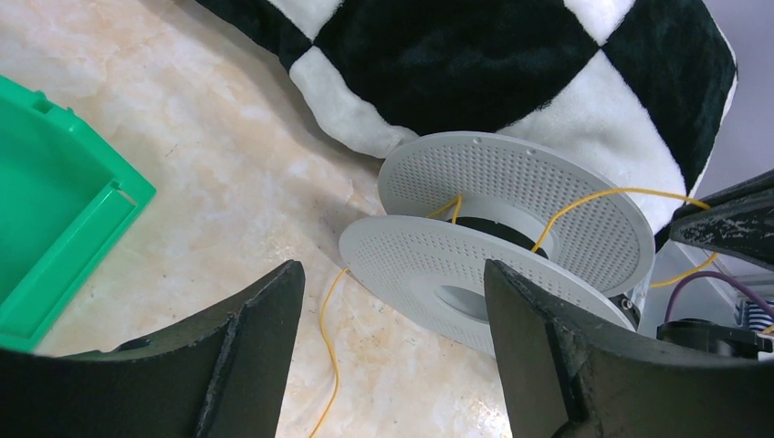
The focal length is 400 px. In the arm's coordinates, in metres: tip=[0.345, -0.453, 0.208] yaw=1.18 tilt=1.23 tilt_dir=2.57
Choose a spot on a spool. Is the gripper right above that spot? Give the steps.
Spool: pixel (428, 251)
Where the gripper would land: (284, 309)
Offset right in the image ≈ 0.050 m
Offset up in the image ≈ 0.024 m
Image right, in the arm's axes = (cos(yaw), sin(yaw)) = (cos(1.18), sin(1.18)) = (0.381, 0.925)
Image up, in the arm's axes = (-sin(yaw), cos(yaw)) = (-0.925, 0.381)
Move = offset right * image right + offset up * image up = 0.050 * (0.381, 0.925) + 0.024 * (-0.925, 0.381) = (-0.003, 0.055) m
Goal = tip + move = (0.345, -0.453) + (-0.003, 0.055) = (0.342, -0.398) m
Length of the move = sqrt((-0.003)^2 + 0.055^2) = 0.055 m
Lined up (within 0.02 m)? 0.055 >= 0.02, so no
